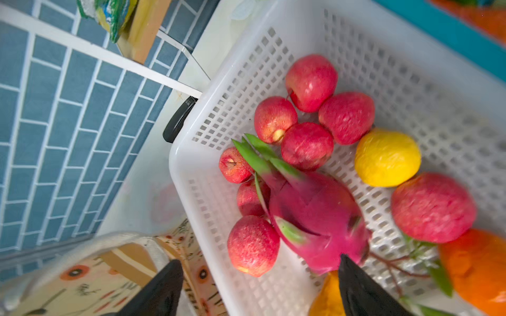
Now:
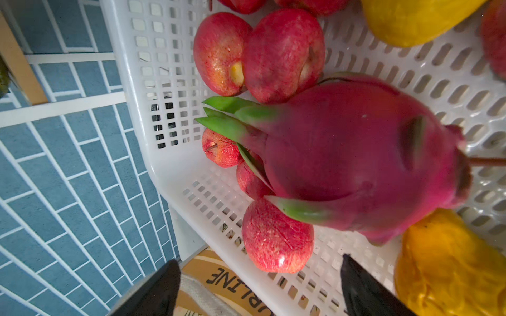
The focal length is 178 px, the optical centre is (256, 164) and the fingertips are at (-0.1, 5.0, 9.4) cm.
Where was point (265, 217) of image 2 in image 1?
[257, 229]
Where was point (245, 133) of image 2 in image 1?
[269, 172]
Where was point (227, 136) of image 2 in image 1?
[251, 165]
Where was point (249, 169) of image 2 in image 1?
[254, 193]
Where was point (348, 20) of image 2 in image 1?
[345, 148]
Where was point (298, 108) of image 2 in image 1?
[311, 180]
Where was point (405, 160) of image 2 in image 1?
[347, 232]
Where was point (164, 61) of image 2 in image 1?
[238, 97]
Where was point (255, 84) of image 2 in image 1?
[290, 151]
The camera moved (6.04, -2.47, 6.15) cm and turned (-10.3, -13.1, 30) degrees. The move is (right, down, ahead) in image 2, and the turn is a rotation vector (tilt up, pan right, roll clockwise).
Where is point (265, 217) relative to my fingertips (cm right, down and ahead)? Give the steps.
In image 1: (257, 229)
Lens distortion: small
Without the rotation = (257, 229) rotated by (10.3, 13.1, -30) degrees = (320, 178)
Shift in x = 320 - 265 = 55 px
Pixels from centre = 320 - 256 = 64 px
Depth = (focal length × move right - pixels from centre × move ahead) / shift = (178 × 6.04 - 64 × 6.15) / 55 = (1075.12 - 393.6) / 55 = 681.52 / 55 = 12.4 cm
Right of the camera ≈ 0.6 cm
Down from the camera ≈ 3.4 cm
Offset = (right, down, depth) - fingertips = (0.6, 3.4, 12.4) - (-0.1, 5.0, 9.4) = (0.7, -1.6, 3.0) cm
Between the fingers? no
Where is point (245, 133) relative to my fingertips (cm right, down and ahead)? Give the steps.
In image 1: (269, 172)
Lens distortion: small
Without the rotation = (269, 172) rotated by (10.3, 13.1, -30) degrees = (304, 122)
Shift in x = 304 - 245 = 59 px
Pixels from centre = 304 - 256 = 48 px
Depth = (focal length × move right - pixels from centre × move ahead) / shift = (178 × 6.04 - 48 × 6.15) / 59 = (1075.12 - 295.2) / 59 = 779.92 / 59 = 13.2 cm
Right of the camera = (x - centre x) × depth / focal length = (245 - 256) × 13.2 / 178 = -0.8 cm
Down from the camera = (y - centre y) × depth / focal length = (133 - 164) × 13.2 / 178 = -2.3 cm
Offset = (right, down, depth) - fingertips = (-0.8, -2.3, 13.2) - (-0.1, 5.0, 9.4) = (-0.7, -7.3, 3.8) cm
Between the fingers? no
